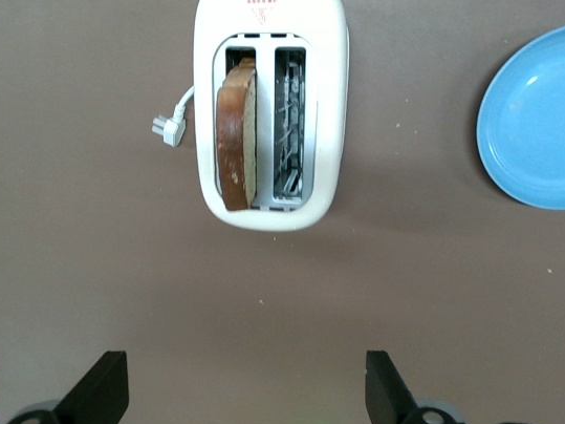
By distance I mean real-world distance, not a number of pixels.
So how far is point (517, 111) from point (188, 163)? Reply in plain English.
As the crow flies, point (517, 111) to point (188, 163) is 0.400m.
So how far is point (521, 100) from point (441, 107)? Reply in plain English.
As the crow flies, point (521, 100) to point (441, 107) is 0.083m.
So how far is point (93, 172) from point (193, 131)? Reply in plain English.
As the crow flies, point (93, 172) to point (193, 131) is 0.161m.
At what distance from the camera does point (193, 131) appear? Reply in plain English.
Point (193, 131) sits 0.520m from the camera.
whether point (188, 163) is farther from the viewer than point (517, 111)
Yes
ok so point (521, 100) and point (93, 172), which one is further away from the camera in this shot
Reply in plain English.
Depth comparison of point (521, 100) and point (93, 172): the farther is point (93, 172).
